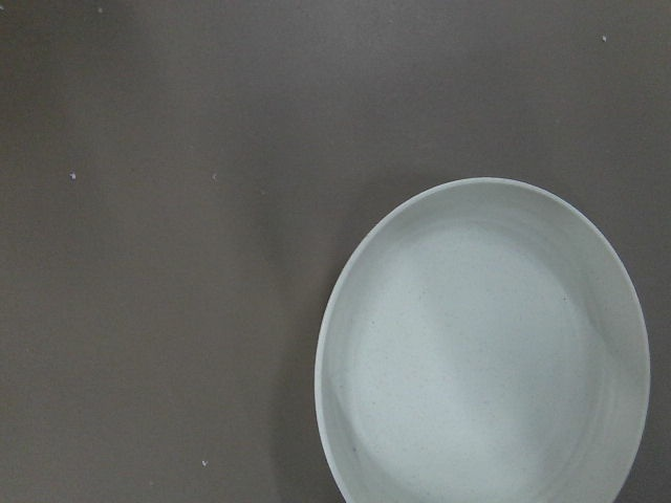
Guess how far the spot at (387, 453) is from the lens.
0.249 metres.
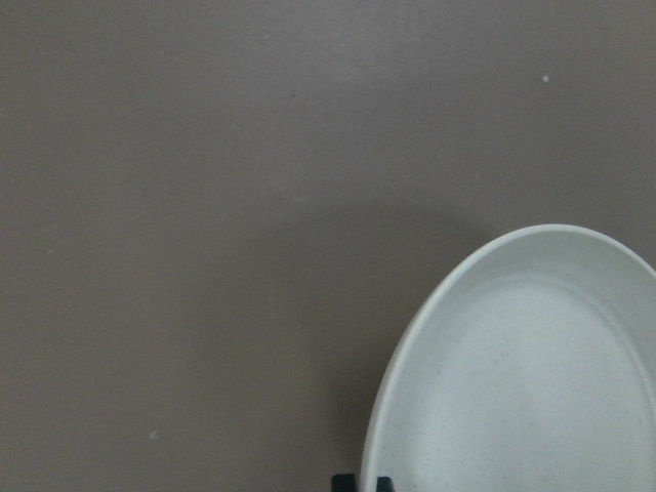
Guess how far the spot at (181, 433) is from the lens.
0.190 metres.
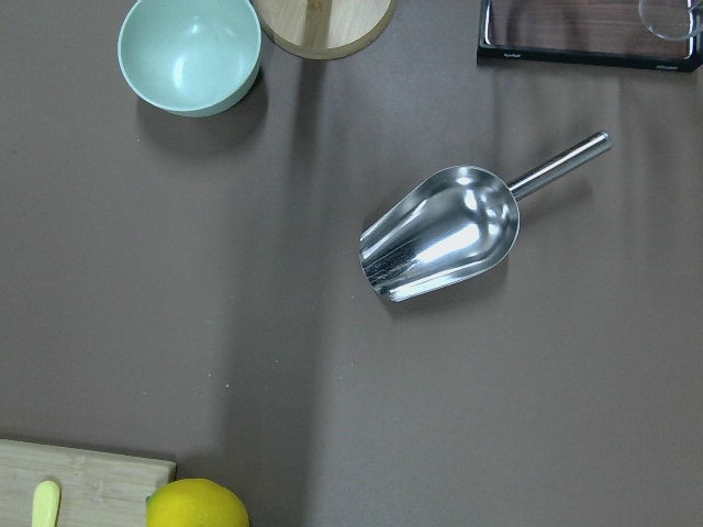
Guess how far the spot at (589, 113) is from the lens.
0.492 metres.
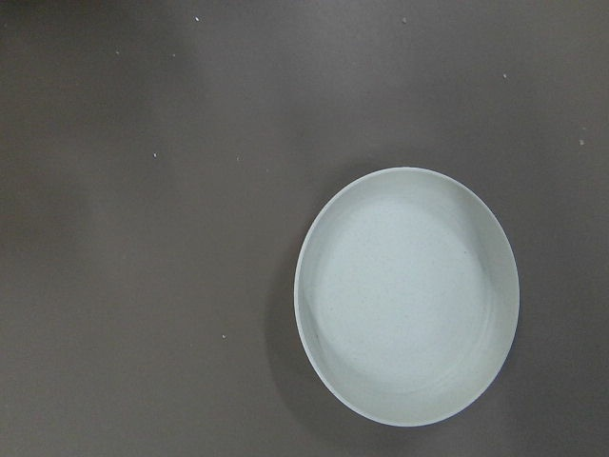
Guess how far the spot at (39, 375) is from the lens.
0.293 metres.
